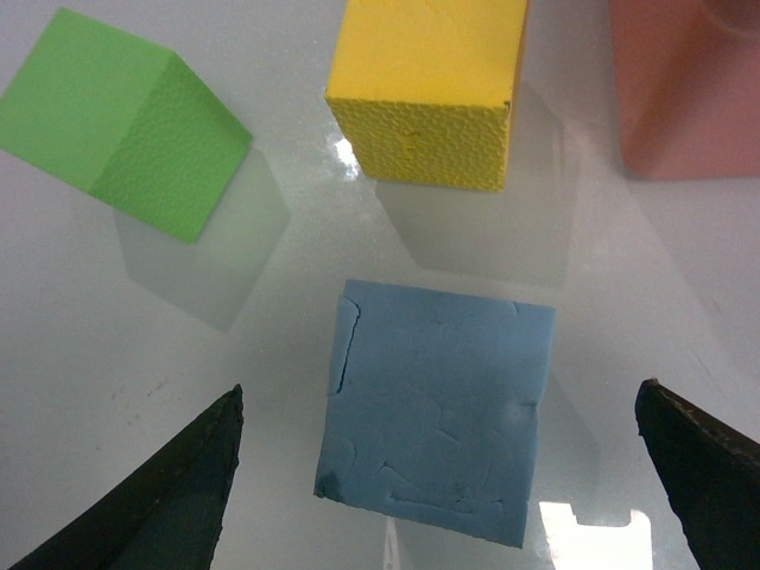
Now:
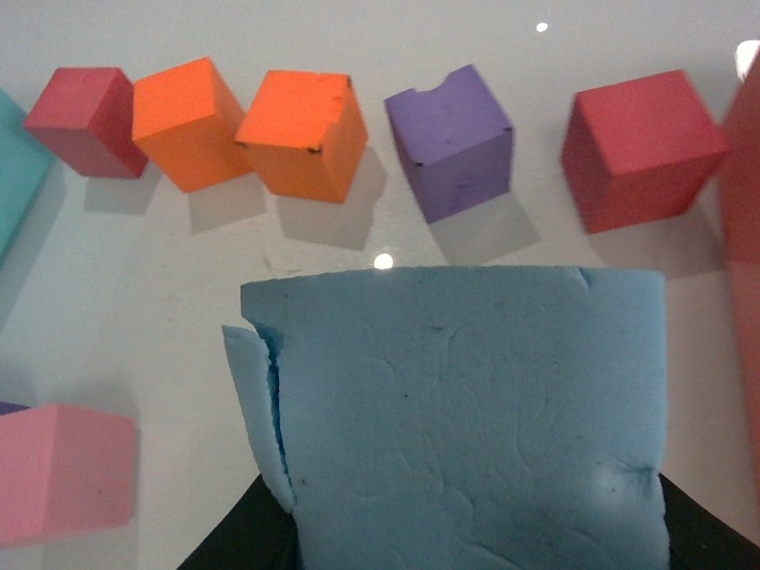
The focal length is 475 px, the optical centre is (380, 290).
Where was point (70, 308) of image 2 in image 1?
out of view
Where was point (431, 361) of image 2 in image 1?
moved
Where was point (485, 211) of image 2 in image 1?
out of view
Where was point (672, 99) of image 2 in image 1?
out of view
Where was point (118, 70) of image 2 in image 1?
out of view
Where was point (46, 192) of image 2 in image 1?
out of view
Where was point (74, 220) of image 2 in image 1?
out of view
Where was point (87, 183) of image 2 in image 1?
out of view
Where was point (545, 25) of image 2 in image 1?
out of view
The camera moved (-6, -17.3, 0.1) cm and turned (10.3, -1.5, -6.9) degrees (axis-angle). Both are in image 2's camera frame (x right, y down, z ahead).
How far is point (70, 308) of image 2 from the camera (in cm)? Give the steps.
In image 1: out of view, so can't triangulate
Depth by eye ~ 35.6 cm
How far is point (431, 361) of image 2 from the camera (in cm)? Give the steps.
In image 1: it moved, so can't triangulate
Depth by eye ~ 6.8 cm
